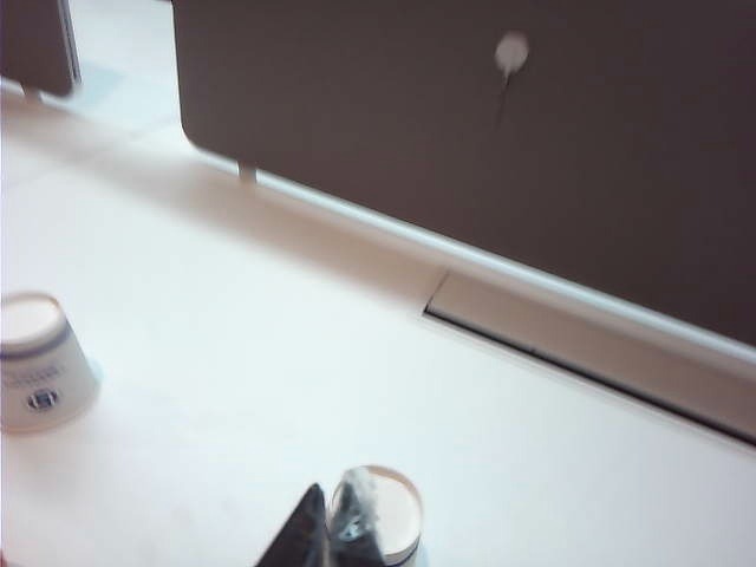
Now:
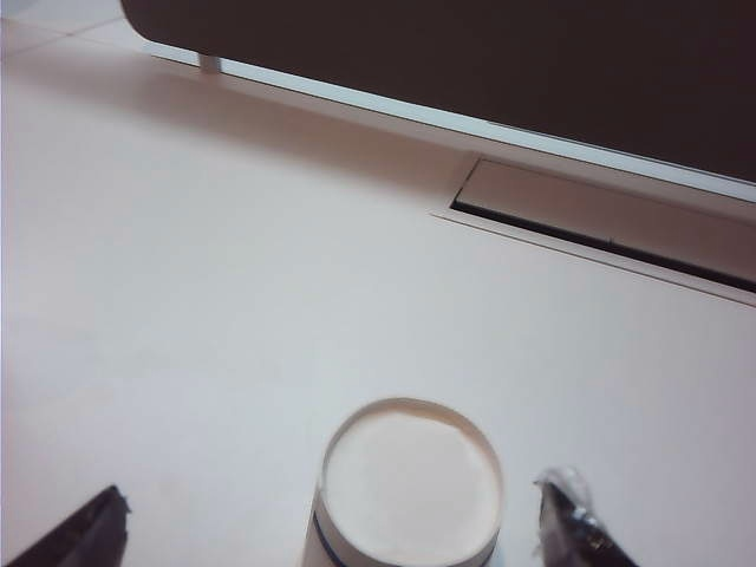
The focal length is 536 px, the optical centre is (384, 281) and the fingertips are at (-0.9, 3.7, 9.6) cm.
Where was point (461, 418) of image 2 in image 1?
[406, 479]
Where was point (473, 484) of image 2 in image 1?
[408, 513]
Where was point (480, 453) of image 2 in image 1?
[413, 497]
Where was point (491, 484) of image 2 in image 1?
[417, 514]
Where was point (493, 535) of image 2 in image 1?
[416, 537]
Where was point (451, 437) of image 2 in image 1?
[400, 489]
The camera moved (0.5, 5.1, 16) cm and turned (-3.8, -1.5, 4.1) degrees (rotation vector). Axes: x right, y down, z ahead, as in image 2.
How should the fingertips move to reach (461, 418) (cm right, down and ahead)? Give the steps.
In image 1: (406, 479)
Lens distortion: small
Without the rotation = (406, 479) rotated by (3.8, 1.5, -4.1) degrees = (432, 437)
Disparity in x = 432 - 461 = -29 px
Pixels from centre = 432 - 384 = 48 px
Depth = (focal length * move right - pixels from centre * move ahead) / disparity = (536 * 0.5 - 48 * 16) / (-29) = (268 - 768) / (-29) = -500 / (-29) = 17.2 cm
Right of the camera = (x - centre x) * depth / focal length = (461 - 384) * 17.2 / 536 = 2.5 cm
Down from the camera = (y - centre y) * depth / focal length = (418 - 281) * 17.2 / 536 = 4.4 cm
Offset = (right, down, depth) - fingertips = (2.5, 4.4, 17.2) - (-0.9, 3.7, 9.6) = (3.4, 0.7, 7.6) cm
Between the fingers? no
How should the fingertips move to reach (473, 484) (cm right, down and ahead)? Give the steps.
In image 1: (408, 513)
Lens distortion: small
Without the rotation = (408, 513) rotated by (3.8, 1.5, -4.1) degrees = (436, 470)
Disparity in x = 436 - 473 = -37 px
Pixels from centre = 436 - 384 = 52 px
Depth = (focal length * move right - pixels from centre * move ahead) / disparity = (536 * 0.5 - 52 * 16) / (-37) = (268 - 832) / (-37) = -564 / (-37) = 15.2 cm
Right of the camera = (x - centre x) * depth / focal length = (473 - 384) * 15.2 / 536 = 2.5 cm
Down from the camera = (y - centre y) * depth / focal length = (484 - 281) * 15.2 / 536 = 5.8 cm
Offset = (right, down, depth) - fingertips = (2.5, 5.8, 15.2) - (-0.9, 3.7, 9.6) = (3.4, 2.1, 5.6) cm
Between the fingers? no
